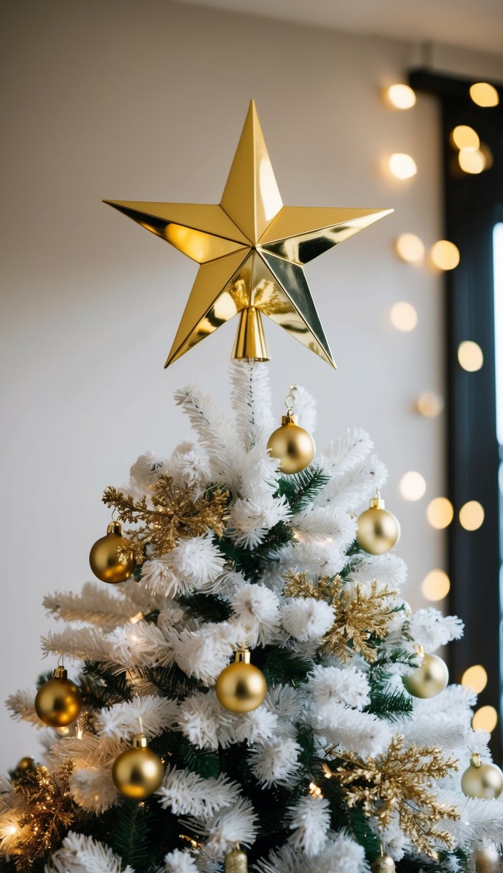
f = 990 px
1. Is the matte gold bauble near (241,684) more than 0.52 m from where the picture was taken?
yes
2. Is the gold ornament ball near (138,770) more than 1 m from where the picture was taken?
no
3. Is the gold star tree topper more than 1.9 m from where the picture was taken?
no
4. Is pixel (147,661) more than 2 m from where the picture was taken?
no
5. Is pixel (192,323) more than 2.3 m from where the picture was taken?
no
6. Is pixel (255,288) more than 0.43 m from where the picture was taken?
yes
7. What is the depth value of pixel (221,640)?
0.882 m
